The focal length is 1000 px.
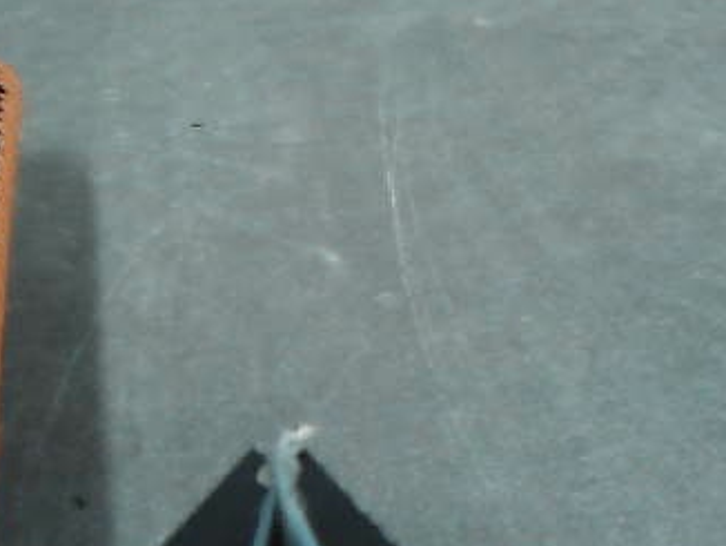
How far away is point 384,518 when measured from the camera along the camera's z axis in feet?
0.919

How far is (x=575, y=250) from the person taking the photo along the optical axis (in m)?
0.401

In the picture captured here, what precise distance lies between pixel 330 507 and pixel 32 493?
0.644 feet

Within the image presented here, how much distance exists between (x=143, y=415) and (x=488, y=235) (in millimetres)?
166

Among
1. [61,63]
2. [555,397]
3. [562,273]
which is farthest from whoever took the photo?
[61,63]

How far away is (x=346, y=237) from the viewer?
0.403 metres

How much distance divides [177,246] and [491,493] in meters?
0.168

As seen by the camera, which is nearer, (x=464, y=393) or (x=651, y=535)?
(x=651, y=535)

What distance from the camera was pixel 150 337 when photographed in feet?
1.123

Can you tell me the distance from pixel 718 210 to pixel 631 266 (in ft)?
0.205

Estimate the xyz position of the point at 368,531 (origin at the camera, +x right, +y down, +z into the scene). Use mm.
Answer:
(1, 27, 104)

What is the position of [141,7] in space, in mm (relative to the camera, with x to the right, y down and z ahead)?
(-138, -166, 619)

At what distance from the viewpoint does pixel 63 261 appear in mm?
380

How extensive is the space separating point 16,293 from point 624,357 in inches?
8.52

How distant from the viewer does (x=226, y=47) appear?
56.9 centimetres

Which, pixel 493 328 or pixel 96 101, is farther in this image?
pixel 96 101

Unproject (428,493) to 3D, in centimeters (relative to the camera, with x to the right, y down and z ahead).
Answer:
(1.9, 6.3, 28.9)

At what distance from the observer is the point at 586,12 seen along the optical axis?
2.080 ft

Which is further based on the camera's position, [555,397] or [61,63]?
[61,63]

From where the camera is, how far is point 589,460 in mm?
304

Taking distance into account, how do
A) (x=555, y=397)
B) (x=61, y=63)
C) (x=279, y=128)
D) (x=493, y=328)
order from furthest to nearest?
(x=61, y=63), (x=279, y=128), (x=493, y=328), (x=555, y=397)

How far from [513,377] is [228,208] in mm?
149

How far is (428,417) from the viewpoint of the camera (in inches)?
12.42
